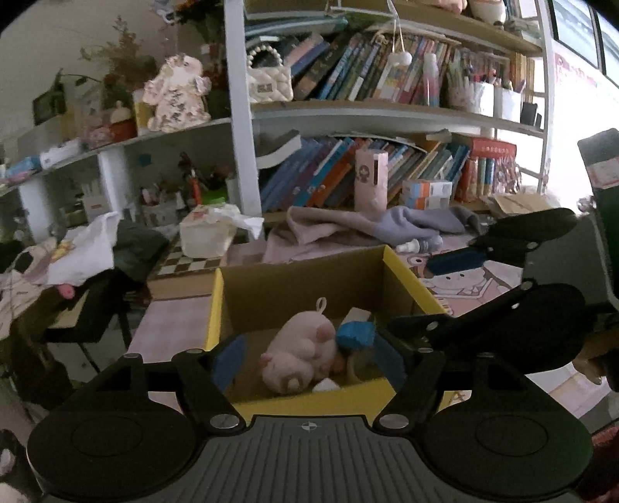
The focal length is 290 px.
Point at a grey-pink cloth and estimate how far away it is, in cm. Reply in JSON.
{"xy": [368, 228], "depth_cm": 62.2}
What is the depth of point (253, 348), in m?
0.39
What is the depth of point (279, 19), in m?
0.47
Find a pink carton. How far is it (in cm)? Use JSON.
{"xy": [371, 180], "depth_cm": 66.3}
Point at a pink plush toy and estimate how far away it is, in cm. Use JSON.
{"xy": [298, 356], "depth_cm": 30.8}
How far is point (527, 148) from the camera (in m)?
0.81
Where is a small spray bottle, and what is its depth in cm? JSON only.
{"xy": [420, 245], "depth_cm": 60.4}
